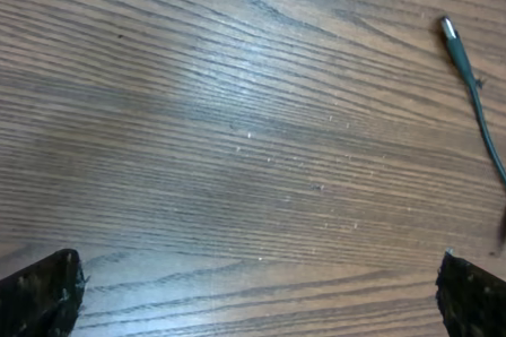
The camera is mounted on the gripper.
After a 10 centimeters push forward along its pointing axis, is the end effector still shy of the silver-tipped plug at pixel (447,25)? Yes
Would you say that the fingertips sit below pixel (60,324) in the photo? No.
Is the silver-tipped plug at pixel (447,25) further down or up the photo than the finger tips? Up.
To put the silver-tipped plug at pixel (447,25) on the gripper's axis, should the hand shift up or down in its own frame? Up.
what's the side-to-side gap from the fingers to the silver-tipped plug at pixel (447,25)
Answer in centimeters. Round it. 12 centimeters right.
